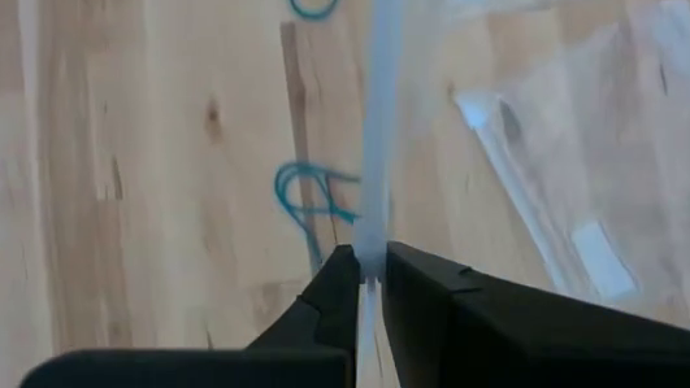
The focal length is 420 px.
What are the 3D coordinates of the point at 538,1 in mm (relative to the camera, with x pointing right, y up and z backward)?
(123, 123, -271)

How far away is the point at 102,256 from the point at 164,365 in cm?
27.1

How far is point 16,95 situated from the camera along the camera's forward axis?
27.1 cm

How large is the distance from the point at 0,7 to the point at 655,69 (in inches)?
17.08

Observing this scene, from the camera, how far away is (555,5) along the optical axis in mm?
270

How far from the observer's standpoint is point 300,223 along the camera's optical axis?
265 millimetres

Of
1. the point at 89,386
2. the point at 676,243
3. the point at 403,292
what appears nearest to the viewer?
the point at 89,386

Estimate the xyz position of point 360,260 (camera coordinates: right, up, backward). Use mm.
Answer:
(3, -15, -94)

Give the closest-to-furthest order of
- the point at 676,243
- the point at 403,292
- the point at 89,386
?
the point at 89,386, the point at 403,292, the point at 676,243

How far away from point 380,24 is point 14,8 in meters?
0.25

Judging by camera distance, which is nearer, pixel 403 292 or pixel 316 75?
pixel 403 292

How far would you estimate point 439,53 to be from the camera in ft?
0.88

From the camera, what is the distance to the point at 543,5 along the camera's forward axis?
10.65 inches

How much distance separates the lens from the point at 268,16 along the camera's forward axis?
27.2 centimetres

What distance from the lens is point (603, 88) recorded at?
0.877ft

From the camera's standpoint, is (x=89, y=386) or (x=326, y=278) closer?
(x=89, y=386)

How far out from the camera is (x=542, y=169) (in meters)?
0.27

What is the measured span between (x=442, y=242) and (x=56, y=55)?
284 mm

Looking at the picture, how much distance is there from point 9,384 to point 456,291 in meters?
0.32

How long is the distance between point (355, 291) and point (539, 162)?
0.735 ft

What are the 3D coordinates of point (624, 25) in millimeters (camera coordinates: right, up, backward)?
(175, 106, -269)

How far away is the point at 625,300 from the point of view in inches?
10.21

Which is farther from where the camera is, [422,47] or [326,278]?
[422,47]
